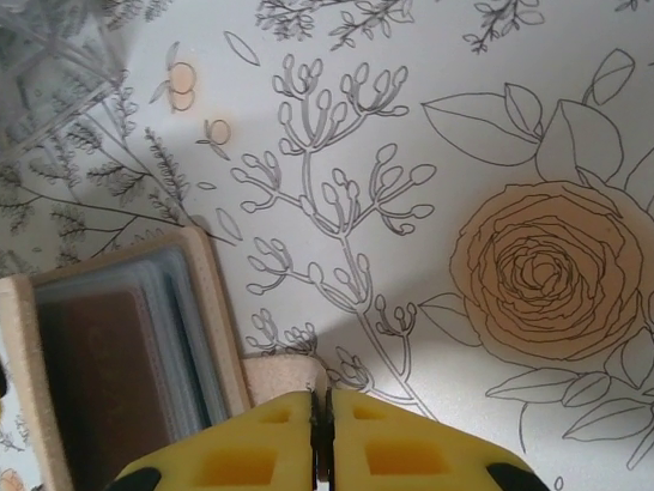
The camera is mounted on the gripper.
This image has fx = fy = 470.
distance camera to the card holder located at [122, 379]	126 millimetres
distance camera to the spot at [32, 260]	174 millimetres
distance camera to the spot at [542, 187]	97 millimetres
distance camera to the spot at [627, 450]	98 millimetres
distance camera to the spot at [238, 167]	128 millimetres
distance camera to the spot at [234, 125]	127 millimetres
the spot at [448, 143] distance to camera	104 millimetres
